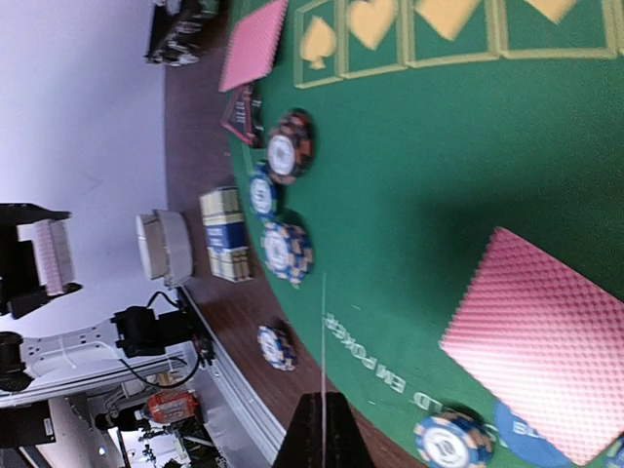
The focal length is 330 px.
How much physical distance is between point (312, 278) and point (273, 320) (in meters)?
0.093

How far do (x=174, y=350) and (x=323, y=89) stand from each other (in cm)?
84.8

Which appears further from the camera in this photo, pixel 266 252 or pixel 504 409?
pixel 266 252

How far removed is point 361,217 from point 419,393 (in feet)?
0.331

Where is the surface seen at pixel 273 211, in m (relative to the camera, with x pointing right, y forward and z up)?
(-0.031, 0.237, 0.015)

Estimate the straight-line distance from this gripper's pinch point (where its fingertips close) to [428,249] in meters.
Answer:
0.084

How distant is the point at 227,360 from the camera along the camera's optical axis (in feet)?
1.510

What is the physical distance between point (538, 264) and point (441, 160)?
58 mm

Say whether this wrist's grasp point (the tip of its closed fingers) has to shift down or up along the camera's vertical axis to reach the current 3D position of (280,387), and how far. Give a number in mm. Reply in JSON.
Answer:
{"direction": "down", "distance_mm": 107}

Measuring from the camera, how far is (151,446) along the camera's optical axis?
3.187 m

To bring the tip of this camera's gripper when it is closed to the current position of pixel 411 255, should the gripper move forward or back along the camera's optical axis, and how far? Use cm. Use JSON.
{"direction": "forward", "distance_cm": 5.9}

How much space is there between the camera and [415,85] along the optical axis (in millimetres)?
132

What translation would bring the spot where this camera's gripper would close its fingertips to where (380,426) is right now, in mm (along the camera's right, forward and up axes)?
(40, 96, -73)

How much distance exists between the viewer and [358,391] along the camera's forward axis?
203 mm

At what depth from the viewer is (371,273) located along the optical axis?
176 millimetres

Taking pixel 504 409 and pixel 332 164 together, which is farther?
pixel 332 164

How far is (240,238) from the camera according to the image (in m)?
0.310

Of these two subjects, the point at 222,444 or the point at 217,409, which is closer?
the point at 217,409

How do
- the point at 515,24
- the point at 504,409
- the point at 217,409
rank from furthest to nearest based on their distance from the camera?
1. the point at 217,409
2. the point at 504,409
3. the point at 515,24

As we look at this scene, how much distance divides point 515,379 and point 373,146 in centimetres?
12.5

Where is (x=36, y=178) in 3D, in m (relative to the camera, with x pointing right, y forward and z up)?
(-0.579, 0.507, 0.109)

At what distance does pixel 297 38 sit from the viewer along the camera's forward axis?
0.634 feet

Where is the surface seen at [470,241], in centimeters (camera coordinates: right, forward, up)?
(6.2, 12.4, -0.4)

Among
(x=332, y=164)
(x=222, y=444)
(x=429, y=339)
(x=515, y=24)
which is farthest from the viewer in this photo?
(x=222, y=444)

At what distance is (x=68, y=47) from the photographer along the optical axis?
1.514ft

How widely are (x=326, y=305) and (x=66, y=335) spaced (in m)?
0.499

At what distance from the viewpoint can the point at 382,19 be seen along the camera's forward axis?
0.136 meters
